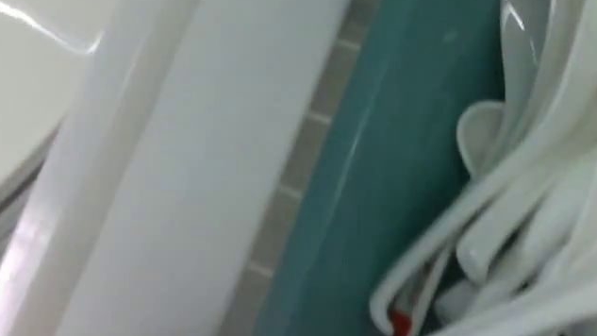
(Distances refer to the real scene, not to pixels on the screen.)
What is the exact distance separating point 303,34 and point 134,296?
138mm

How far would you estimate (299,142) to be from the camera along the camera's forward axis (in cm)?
41.9

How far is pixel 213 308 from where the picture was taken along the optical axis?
1.318ft

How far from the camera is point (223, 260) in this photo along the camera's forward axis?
15.61 inches

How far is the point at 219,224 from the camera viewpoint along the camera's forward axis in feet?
1.264

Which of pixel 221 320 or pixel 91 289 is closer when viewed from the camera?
pixel 91 289

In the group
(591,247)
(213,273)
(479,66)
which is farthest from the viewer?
(213,273)

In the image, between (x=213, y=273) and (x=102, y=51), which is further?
(x=213, y=273)

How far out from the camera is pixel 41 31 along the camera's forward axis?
0.474m

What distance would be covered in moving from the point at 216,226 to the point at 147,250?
47mm

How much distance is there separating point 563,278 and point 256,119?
16.3cm

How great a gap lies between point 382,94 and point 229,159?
0.306ft

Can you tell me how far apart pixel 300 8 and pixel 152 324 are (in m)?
0.149

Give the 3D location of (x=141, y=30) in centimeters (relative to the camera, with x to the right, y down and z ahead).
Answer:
(-5.0, -4.5, 29.0)

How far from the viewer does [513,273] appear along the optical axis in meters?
0.296

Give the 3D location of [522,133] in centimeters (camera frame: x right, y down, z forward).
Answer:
(8.5, -1.3, 31.9)

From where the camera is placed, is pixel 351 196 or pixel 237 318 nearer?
pixel 351 196

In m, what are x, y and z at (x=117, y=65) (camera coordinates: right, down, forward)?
(-0.058, -0.033, 0.291)

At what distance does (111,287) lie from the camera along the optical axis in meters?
0.323

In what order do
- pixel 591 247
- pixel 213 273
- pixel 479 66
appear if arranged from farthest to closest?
pixel 213 273 > pixel 479 66 > pixel 591 247

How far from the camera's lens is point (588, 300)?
267 mm

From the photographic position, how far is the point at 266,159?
40.3 centimetres

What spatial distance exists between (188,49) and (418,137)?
89 millimetres
